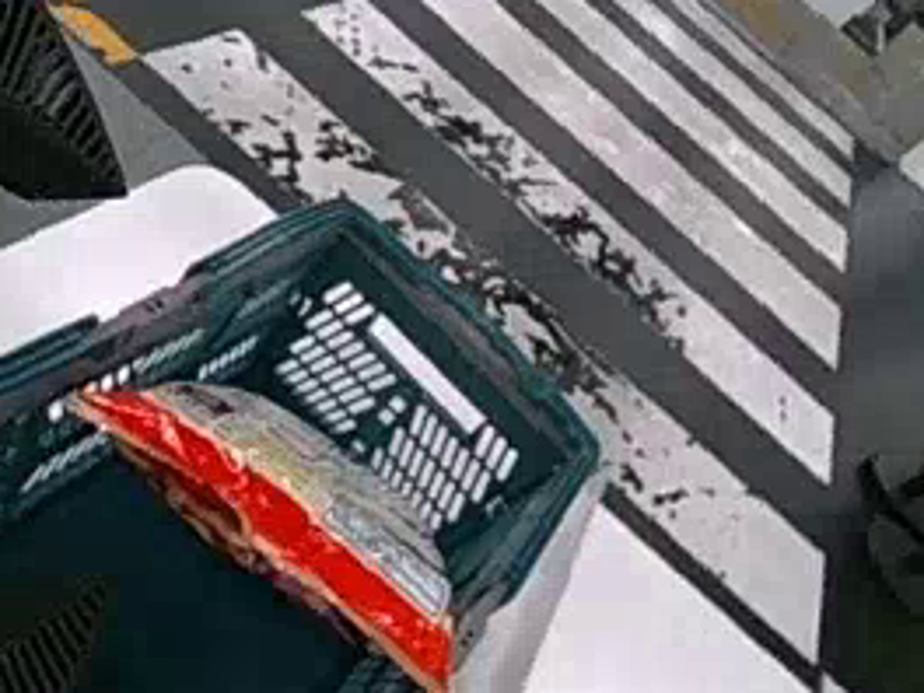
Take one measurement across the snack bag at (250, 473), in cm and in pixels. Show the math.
Actual size ~ 15.4 cm
Opposite edges: (137, 389), (452, 622)
Size in the image = sqrt((452 - 137)**2 + (622 - 389)**2) = 392 px
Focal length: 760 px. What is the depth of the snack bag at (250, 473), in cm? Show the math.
Depth = focal length * actual size / size in the image = 760 * 15.4 / 392 = 29.9 cm
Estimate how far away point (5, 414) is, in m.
0.284
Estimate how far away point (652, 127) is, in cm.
341.5
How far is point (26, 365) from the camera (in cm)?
27.8
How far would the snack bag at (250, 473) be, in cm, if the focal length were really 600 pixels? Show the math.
Depth = focal length * actual size / size in the image = 600 * 15.4 / 392 = 23.6 cm
